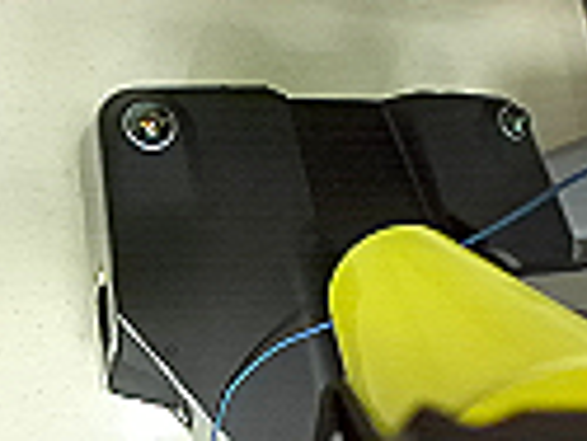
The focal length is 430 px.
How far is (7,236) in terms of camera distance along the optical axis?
64.4 centimetres

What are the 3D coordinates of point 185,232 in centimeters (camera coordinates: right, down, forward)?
(-11.1, 1.2, 43.5)

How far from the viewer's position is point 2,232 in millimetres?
643

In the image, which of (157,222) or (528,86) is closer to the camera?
(157,222)

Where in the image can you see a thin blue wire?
(265,354)

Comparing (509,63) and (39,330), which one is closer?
(39,330)

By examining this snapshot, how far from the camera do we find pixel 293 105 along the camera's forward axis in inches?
22.69

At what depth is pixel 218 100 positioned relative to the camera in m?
0.493

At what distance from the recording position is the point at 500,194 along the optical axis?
61.7 centimetres

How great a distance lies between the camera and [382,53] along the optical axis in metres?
0.985

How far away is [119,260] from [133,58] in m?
0.505

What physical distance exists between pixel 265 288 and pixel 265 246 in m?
0.045

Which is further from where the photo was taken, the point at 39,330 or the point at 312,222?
the point at 39,330

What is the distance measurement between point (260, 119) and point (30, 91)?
0.450 meters

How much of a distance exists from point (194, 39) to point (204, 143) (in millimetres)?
446

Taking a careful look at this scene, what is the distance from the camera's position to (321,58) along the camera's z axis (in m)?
0.923

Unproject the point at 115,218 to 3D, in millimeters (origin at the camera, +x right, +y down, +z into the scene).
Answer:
(-176, -2, 418)

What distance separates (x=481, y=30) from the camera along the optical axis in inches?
44.14
